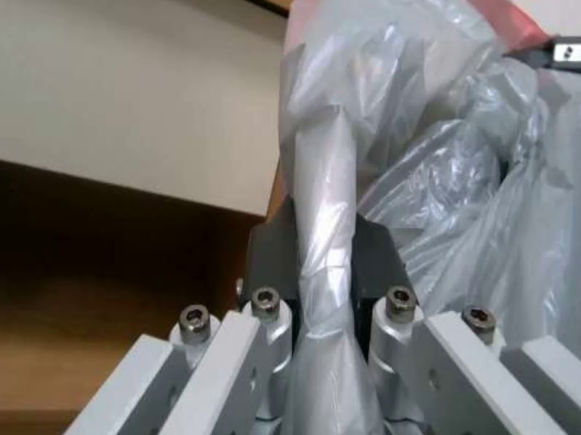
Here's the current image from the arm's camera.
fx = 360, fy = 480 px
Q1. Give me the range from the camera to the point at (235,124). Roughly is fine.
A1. 0.32 meters.

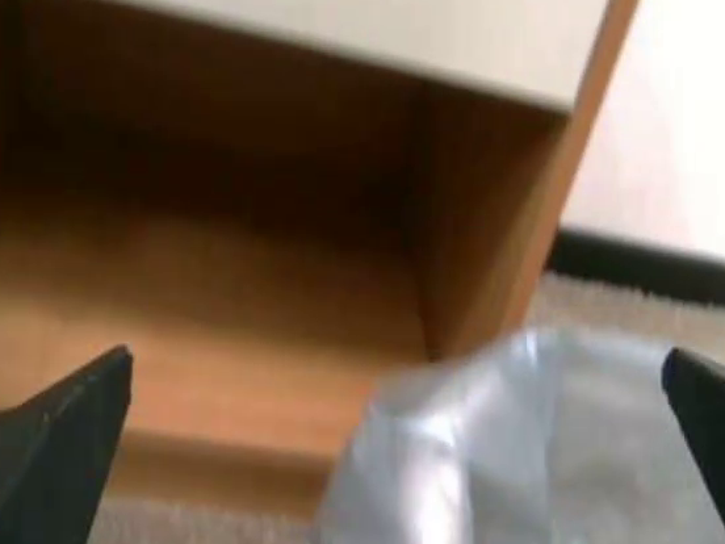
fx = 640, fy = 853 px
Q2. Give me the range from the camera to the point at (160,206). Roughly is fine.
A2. 0.56 meters.

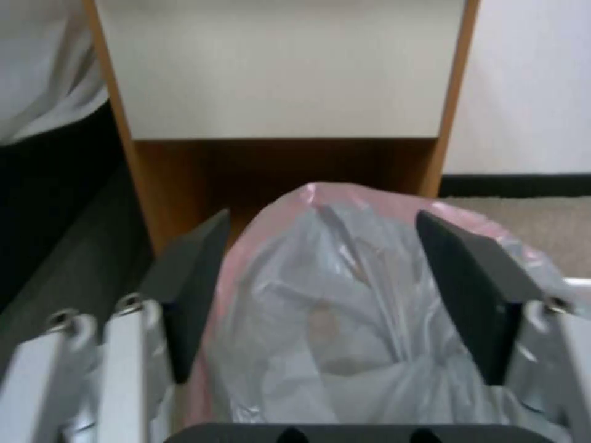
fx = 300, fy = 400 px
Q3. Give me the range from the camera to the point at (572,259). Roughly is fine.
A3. 0.61 meters.

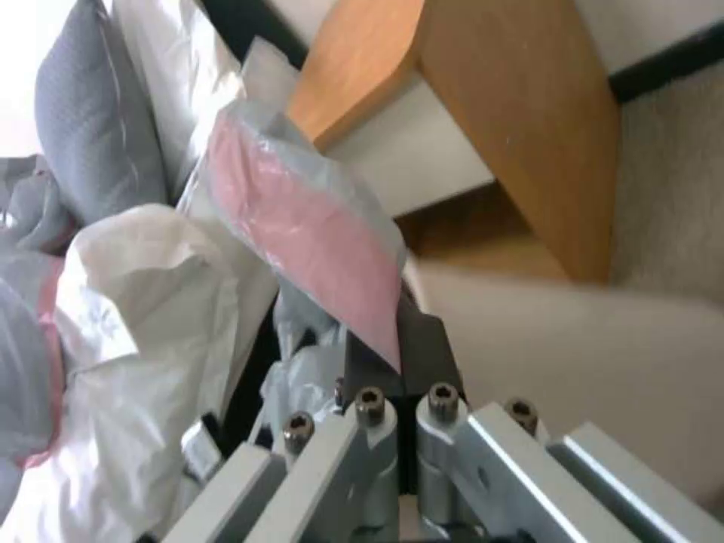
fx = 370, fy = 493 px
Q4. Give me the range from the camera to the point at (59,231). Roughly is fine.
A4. 0.73 meters.

